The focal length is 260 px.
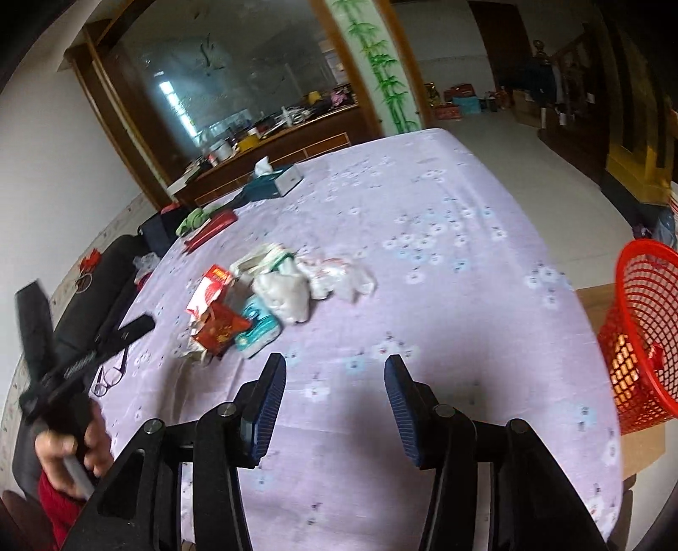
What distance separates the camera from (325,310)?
28.7 cm

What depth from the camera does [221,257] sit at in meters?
0.50

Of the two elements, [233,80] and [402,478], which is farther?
[233,80]

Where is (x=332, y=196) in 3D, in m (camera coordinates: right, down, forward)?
(-0.002, -0.192, 0.494)

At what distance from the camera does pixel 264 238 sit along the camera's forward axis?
475 mm

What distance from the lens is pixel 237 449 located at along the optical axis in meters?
0.07

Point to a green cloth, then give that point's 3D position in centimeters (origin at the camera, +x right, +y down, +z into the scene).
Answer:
(193, 218), at (-44.6, -23.4, 71.8)

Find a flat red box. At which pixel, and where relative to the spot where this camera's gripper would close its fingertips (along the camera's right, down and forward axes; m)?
[212, 231], offset (-0.318, -0.196, 0.485)

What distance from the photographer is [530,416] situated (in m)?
0.13

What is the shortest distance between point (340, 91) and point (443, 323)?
1.15 metres

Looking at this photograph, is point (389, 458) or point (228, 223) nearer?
point (389, 458)

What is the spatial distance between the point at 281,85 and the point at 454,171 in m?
3.74

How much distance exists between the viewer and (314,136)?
3.312ft

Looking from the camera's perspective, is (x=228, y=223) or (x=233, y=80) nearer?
(x=228, y=223)

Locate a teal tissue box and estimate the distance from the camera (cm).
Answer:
[276,180], 57.1 cm

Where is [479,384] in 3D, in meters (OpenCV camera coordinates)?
(0.110, 0.069, 0.167)

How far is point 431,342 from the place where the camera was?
8.25 inches

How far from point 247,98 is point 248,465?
3840mm

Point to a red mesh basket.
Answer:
[644, 331]

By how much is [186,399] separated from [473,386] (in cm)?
31.8

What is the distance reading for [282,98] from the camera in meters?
2.92
